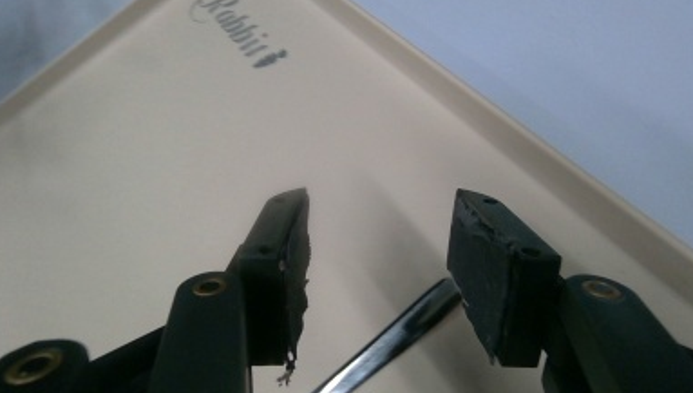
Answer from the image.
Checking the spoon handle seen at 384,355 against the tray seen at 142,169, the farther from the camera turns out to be the tray.
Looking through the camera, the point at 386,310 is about 0.139 meters away.
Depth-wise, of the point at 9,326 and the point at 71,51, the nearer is the point at 9,326.
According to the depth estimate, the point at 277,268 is 0.073 meters from the camera.
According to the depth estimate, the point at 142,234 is 0.191 meters from the camera.
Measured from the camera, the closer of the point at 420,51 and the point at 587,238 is the point at 587,238.
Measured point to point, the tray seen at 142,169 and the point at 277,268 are 0.172 meters apart.
